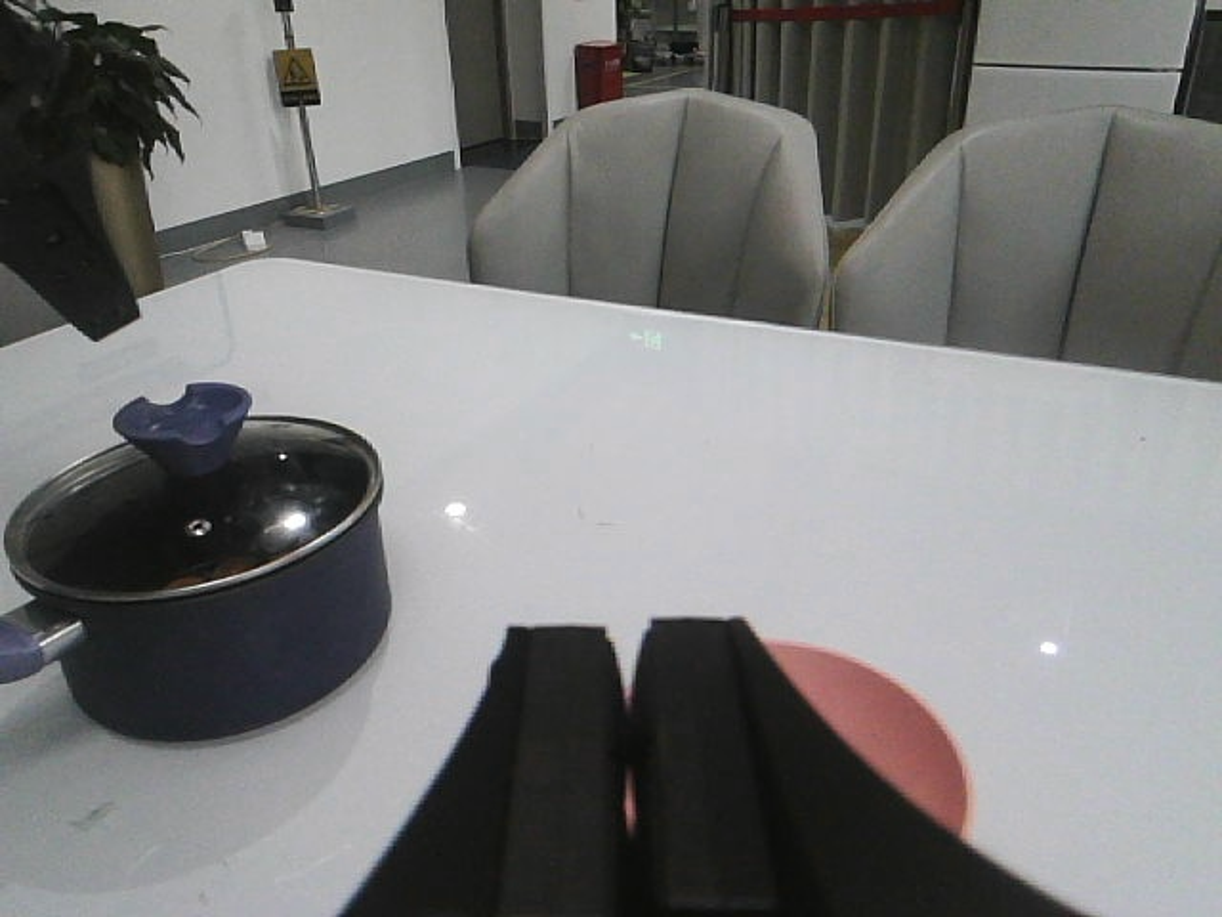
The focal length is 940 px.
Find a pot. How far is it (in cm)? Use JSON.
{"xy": [201, 562], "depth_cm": 42.0}
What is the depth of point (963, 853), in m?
0.075
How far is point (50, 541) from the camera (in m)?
0.437
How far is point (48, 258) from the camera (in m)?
0.364
